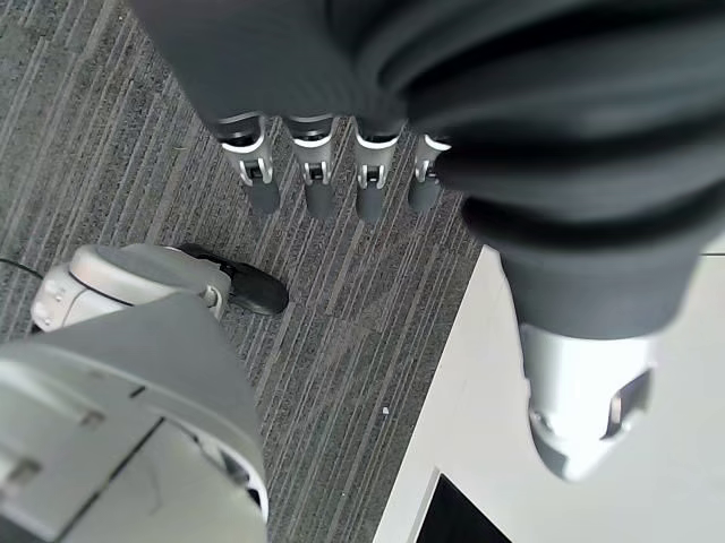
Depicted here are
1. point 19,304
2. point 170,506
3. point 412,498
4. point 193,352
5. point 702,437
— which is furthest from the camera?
point 412,498

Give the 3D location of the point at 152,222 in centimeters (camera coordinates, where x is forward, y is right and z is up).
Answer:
(52.3, -32.3, 10.7)

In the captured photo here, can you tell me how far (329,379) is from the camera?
0.64 metres

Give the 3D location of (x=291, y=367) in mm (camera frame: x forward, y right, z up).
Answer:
(612, -136, -127)

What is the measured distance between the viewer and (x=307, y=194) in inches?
6.82

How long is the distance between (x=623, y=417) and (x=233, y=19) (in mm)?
89

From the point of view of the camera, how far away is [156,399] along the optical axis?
0.10 meters

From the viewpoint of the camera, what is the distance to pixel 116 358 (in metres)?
0.11

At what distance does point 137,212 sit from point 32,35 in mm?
258

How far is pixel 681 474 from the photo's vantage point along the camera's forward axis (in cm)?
31.9

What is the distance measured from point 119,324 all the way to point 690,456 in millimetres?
450

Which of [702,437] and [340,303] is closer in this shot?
[702,437]

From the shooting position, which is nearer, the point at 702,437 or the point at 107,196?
the point at 702,437

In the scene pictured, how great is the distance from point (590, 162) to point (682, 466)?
0.42m

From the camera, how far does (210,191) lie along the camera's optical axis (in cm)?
54.4

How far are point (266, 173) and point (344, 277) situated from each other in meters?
0.48

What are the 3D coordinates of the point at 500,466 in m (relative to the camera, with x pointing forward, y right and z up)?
(0.499, 0.184, -0.244)

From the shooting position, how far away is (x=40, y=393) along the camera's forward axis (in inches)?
3.29

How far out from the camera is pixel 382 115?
0.08m

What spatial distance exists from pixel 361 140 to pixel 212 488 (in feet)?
0.42

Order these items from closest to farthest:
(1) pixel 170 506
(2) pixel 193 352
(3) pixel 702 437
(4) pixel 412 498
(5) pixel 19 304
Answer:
(1) pixel 170 506 → (2) pixel 193 352 → (3) pixel 702 437 → (5) pixel 19 304 → (4) pixel 412 498

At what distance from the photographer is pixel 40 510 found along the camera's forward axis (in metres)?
0.07

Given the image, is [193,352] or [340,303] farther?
[340,303]
